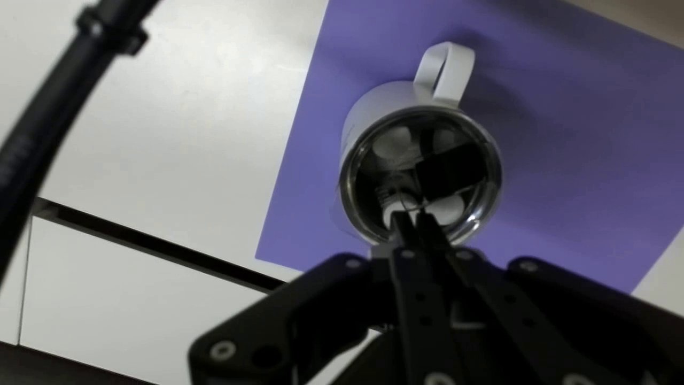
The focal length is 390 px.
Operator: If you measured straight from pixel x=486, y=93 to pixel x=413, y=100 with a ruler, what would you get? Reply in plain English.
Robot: The distance of pixel x=486, y=93 from pixel x=413, y=100 is about 107 millimetres.
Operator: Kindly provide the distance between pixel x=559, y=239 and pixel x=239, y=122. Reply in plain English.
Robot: A straight line from pixel x=559, y=239 to pixel x=239, y=122 would be 277 millimetres long.
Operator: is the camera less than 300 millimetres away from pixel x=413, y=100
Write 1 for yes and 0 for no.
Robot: 1
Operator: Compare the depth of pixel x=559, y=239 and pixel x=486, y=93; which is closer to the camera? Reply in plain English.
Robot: Between pixel x=559, y=239 and pixel x=486, y=93, the one that comes first in depth is pixel x=486, y=93.
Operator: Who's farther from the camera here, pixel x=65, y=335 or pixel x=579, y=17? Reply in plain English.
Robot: Comparing pixel x=579, y=17 and pixel x=65, y=335, the more distant object is pixel x=65, y=335.
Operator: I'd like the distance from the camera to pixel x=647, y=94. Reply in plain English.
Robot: Pixel x=647, y=94 is at a depth of 280 millimetres.
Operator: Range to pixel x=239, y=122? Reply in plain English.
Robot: The distance between the camera and pixel x=239, y=122 comes out to 296 millimetres.
